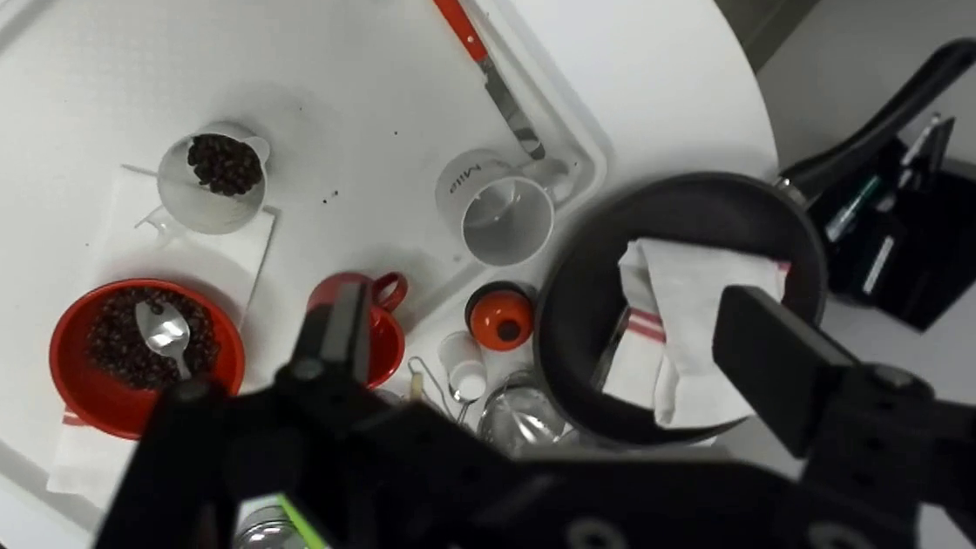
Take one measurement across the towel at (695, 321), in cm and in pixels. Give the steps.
True span ≈ 16.8 cm
Edge pixels: (679, 428), (707, 247)
Apparent span = √((707 - 679)² + (428 - 247)²) = 183 px
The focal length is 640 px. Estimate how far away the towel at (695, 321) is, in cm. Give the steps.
Distance = focal length · true span / apparent span = 640 · 16.8 / 183 = 58.8 cm
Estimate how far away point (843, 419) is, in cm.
9.8
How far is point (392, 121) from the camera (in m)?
0.587
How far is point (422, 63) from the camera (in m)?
0.576
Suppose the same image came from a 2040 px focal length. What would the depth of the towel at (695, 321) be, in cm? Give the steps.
Distance = focal length · true span / apparent span = 2040 · 16.8 / 183 = 187.3 cm
